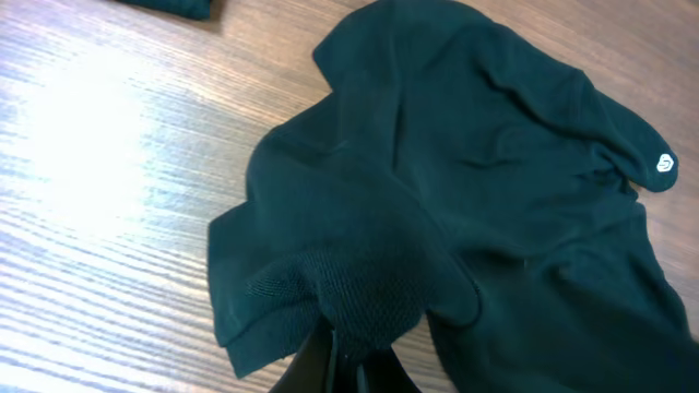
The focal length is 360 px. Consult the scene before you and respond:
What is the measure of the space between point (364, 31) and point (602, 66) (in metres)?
0.31

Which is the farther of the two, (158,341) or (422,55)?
(422,55)

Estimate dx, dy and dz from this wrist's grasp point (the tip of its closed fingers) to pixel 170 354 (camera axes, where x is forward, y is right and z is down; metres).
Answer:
(0.161, -0.130, 0.081)

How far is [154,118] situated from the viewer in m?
0.28

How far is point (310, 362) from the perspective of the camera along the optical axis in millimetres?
64

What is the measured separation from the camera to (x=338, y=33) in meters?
0.33

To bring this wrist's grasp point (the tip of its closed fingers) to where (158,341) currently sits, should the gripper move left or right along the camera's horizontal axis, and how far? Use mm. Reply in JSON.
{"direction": "left", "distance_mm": 138}

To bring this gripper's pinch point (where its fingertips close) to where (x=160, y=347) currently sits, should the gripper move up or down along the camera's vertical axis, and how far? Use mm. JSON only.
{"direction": "down", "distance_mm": 75}

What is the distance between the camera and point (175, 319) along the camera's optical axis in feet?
0.85

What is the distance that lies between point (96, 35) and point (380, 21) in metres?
0.24

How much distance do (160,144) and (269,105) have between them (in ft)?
0.30

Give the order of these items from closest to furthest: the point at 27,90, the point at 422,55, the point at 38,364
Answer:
1. the point at 38,364
2. the point at 27,90
3. the point at 422,55

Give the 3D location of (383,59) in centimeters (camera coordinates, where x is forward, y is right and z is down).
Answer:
(32.5, 3.1, -12.7)

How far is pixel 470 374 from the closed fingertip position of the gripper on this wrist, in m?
0.26

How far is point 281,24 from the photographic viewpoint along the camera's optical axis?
0.32 m

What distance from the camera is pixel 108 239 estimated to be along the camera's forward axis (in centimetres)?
25.6

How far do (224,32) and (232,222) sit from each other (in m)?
0.17

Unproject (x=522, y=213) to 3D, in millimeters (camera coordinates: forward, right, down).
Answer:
(340, 166, 15)

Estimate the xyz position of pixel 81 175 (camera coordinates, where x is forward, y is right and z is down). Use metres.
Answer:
(0.258, -0.197, -0.016)

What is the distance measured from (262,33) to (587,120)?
332 millimetres

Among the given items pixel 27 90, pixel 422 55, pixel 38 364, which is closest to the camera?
pixel 38 364

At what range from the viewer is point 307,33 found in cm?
32.4

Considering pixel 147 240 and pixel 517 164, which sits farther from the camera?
pixel 517 164

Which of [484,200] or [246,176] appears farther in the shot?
[484,200]

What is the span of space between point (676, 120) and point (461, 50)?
1.049 ft

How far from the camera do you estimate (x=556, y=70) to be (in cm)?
36.9

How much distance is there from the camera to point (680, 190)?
16.76 inches
